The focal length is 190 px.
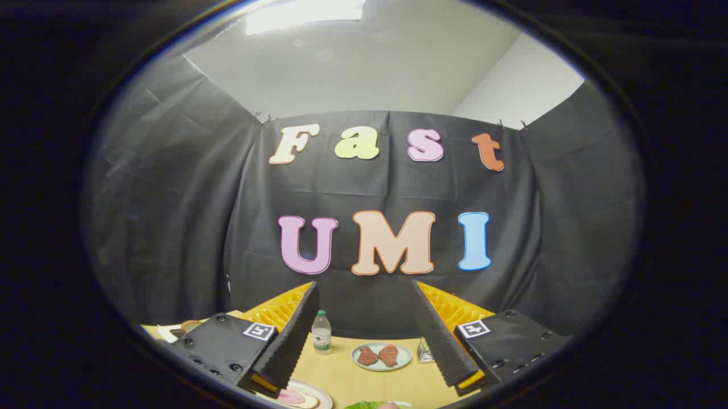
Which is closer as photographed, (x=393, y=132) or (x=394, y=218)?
(x=394, y=218)

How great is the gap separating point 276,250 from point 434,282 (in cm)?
72.3

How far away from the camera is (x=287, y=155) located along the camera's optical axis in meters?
0.900

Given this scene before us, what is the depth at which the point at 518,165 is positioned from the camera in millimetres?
740

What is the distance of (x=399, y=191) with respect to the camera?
791 millimetres

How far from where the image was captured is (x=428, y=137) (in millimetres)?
849

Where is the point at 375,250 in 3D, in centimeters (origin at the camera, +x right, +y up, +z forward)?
(2.6, -18.0, 74.7)

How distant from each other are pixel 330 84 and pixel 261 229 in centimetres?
184.8

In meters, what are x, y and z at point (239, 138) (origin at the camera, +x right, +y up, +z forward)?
(-0.813, 0.526, 0.875)

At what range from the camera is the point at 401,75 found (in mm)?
1420

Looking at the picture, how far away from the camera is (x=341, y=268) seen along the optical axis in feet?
2.435

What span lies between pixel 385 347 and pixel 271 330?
2.199ft

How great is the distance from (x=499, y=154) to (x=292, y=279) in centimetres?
128.0

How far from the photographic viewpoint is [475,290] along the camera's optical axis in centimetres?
66.2

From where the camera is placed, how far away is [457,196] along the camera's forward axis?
30.06 inches

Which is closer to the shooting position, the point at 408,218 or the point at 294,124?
the point at 408,218

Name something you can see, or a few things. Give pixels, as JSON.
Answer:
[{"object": "green cap", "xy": [322, 313]}, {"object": "plate", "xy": [325, 399]}, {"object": "small glass", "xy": [425, 350]}, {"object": "light wooden table", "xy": [342, 375]}]

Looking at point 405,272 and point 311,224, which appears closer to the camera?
point 405,272
